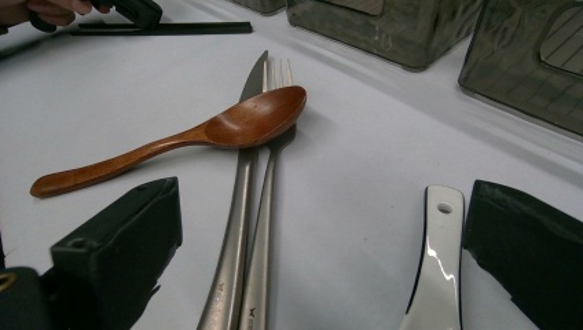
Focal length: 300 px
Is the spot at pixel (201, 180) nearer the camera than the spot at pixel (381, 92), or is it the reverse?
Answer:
The spot at pixel (201, 180).
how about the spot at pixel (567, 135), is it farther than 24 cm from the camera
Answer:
No.
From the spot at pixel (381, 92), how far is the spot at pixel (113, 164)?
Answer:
About 18 cm.
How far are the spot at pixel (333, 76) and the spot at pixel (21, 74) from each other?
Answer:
About 33 cm.
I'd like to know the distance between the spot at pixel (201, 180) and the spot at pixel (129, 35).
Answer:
About 26 cm.
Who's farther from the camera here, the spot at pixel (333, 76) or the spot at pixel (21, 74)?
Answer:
The spot at pixel (21, 74).
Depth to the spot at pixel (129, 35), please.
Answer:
About 34 cm.
